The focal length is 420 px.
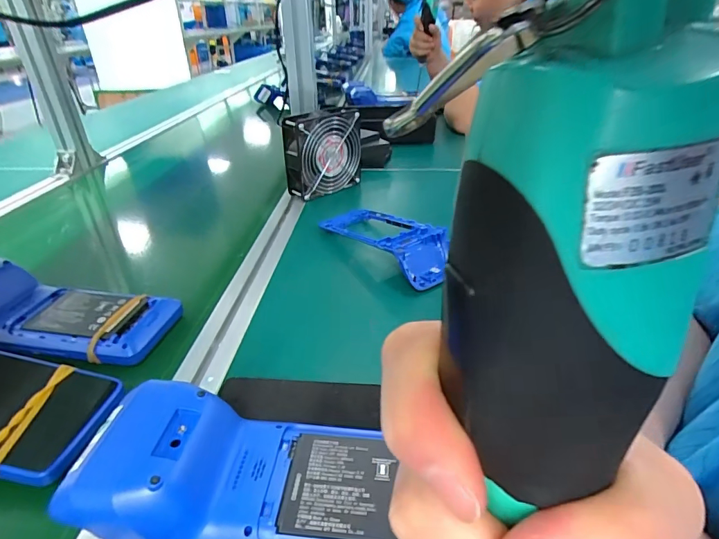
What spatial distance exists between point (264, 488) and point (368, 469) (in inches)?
2.27

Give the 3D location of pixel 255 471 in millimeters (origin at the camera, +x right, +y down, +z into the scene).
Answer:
(-57, 112, 235)

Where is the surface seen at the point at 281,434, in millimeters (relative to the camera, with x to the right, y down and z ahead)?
(-47, 100, 258)

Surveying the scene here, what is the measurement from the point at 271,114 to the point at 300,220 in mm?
755

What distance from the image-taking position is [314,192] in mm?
643

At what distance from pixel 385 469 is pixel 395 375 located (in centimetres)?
17.1

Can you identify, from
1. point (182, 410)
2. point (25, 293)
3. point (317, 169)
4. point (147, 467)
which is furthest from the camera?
point (317, 169)

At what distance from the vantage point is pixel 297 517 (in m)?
0.218

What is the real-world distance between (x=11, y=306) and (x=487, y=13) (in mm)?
1064

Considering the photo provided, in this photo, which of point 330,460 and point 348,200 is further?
point 348,200

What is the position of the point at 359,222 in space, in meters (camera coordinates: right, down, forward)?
(0.000, -0.063, 0.572)

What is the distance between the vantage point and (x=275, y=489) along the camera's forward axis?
229mm

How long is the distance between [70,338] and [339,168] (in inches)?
16.28

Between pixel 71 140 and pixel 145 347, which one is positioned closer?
pixel 145 347

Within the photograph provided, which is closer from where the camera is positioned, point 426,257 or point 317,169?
point 426,257

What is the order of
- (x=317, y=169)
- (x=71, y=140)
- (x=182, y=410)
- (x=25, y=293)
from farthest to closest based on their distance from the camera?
(x=71, y=140) → (x=317, y=169) → (x=25, y=293) → (x=182, y=410)

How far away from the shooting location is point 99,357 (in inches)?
13.82

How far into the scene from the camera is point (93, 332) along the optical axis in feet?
1.190

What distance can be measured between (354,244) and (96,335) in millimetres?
283

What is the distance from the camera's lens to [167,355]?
403mm

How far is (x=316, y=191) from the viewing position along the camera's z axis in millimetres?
642

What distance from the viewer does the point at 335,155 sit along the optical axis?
2.065 feet

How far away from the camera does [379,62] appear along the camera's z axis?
201.6 centimetres
